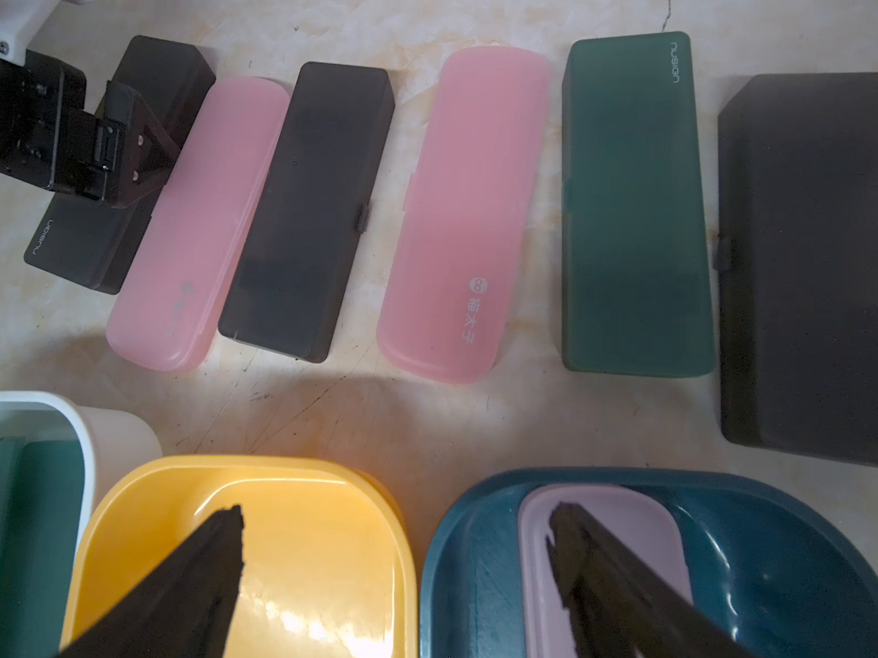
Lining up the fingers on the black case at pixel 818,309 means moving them 21 centimetres right and 1 centimetre up.
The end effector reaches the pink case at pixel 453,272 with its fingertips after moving 3 centimetres right, 1 centimetre up and 16 centimetres forward.
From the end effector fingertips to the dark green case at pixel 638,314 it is 18 centimetres.
